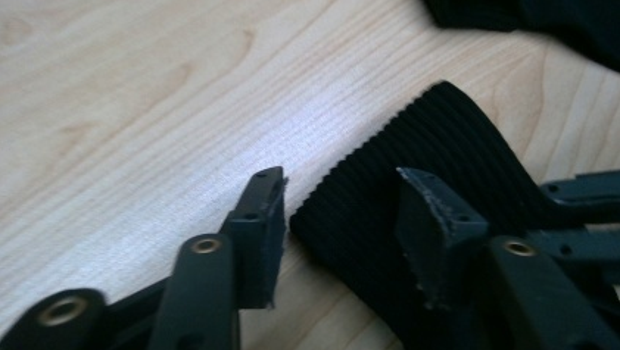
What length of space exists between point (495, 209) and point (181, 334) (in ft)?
0.298

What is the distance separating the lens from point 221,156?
124 millimetres

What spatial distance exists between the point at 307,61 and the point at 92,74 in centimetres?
9.1

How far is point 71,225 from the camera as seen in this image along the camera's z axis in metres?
0.108

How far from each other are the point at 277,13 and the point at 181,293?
142 mm

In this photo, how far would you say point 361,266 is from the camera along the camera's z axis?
9.0cm

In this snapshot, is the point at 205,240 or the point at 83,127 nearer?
the point at 205,240

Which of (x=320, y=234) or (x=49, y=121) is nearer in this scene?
(x=320, y=234)

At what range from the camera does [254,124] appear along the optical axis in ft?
0.429

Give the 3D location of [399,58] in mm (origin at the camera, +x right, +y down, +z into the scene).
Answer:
(43, -56, 153)

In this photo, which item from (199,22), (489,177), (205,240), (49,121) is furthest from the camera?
(199,22)

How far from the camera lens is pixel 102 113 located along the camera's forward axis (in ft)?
0.410

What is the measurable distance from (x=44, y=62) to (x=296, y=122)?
0.106m

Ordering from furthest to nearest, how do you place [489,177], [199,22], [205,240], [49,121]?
1. [199,22]
2. [49,121]
3. [489,177]
4. [205,240]

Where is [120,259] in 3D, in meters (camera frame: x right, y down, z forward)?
(-0.063, 0.028, 0.106)

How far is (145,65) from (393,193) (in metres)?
0.116

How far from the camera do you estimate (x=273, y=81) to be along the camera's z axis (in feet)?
0.458

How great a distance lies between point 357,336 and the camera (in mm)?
105

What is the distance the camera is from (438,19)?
161 mm

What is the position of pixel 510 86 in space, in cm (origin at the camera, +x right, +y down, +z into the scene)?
(9.7, -4.3, 15.4)

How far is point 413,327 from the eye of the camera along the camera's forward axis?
8.6 centimetres

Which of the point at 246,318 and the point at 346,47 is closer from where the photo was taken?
the point at 246,318
